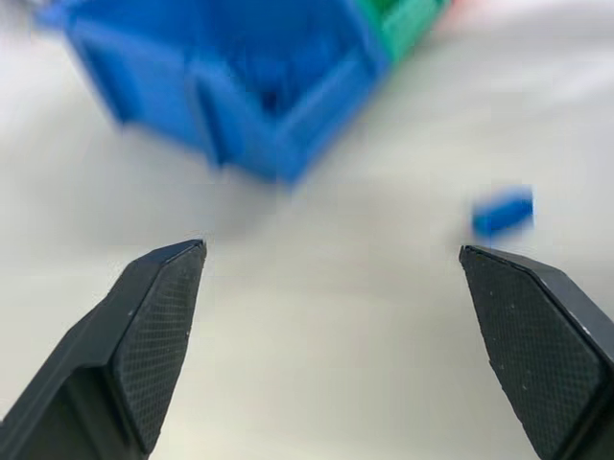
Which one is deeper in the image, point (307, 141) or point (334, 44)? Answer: point (334, 44)
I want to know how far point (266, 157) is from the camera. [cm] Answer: 20.6 centimeters
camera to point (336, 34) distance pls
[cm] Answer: 23.6 centimeters
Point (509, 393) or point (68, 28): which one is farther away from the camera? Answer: point (68, 28)
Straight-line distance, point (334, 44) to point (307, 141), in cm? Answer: 7.9 centimeters
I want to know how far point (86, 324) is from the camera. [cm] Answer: 6.2 centimeters
